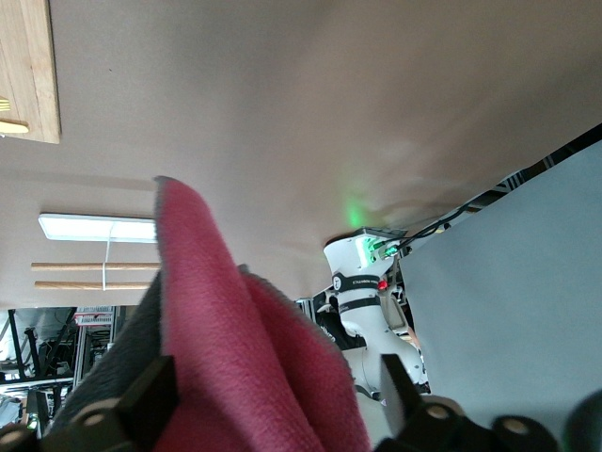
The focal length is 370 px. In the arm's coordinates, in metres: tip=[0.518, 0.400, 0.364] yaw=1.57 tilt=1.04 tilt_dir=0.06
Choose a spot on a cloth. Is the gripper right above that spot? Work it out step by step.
Cloth: pixel (244, 349)
Going straight down, the gripper lands at: (279, 360)
Gap right in the picture ≈ -0.013 m
Gap up in the picture ≈ 0.017 m
Picture right, in the arm's axes = (cos(yaw), sin(yaw)) = (cos(1.57), sin(1.57)) = (0.001, 1.000)
Picture up, in the arm's axes = (-sin(yaw), cos(yaw)) = (-1.000, 0.001)
Move = gap right × picture right + gap up × picture up = -0.013 × (0.001, 1.000) + 0.017 × (-1.000, 0.001) = (-0.017, -0.013) m
New position = tip + move = (0.518, 0.400) + (-0.017, -0.013) = (0.501, 0.387) m
Distance to move = √((-0.017)² + (-0.013)²) = 0.021 m
Lined up (within 0.02 m)? 0.021 ≥ 0.02, so no
